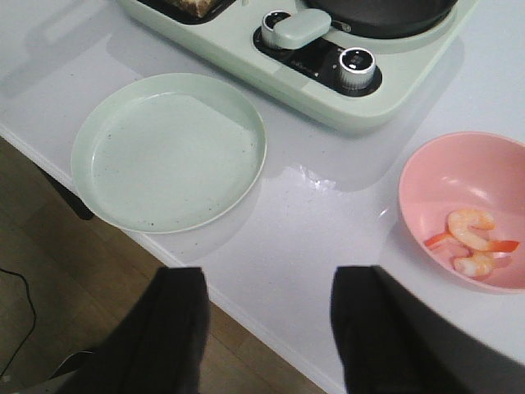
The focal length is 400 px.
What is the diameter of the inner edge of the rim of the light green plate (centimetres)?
17.5
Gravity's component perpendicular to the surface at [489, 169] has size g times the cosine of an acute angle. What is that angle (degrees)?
60
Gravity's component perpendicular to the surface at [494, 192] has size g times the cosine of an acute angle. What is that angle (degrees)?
44
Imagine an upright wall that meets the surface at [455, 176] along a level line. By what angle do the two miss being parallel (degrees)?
40
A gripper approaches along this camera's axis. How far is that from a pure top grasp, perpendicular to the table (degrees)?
28
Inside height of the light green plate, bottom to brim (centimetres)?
1.6
